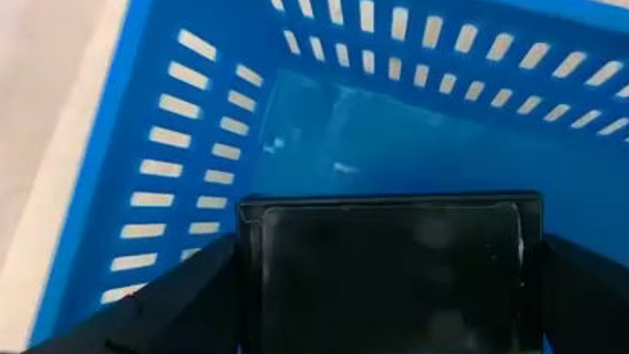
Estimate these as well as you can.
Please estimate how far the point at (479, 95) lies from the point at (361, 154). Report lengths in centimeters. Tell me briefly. 3.9 cm
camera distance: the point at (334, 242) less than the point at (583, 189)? Yep.
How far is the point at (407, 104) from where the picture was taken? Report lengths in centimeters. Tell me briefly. Depth: 15.1 cm.
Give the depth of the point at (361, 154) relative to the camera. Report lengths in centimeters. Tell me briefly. Estimated at 15.3 cm.
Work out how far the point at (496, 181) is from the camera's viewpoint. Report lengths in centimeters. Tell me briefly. 14.7 cm.
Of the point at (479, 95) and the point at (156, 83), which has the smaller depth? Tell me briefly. Pretty sure it's the point at (156, 83).
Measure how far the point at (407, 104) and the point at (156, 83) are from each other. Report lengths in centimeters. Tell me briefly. Close to 7.6 cm.
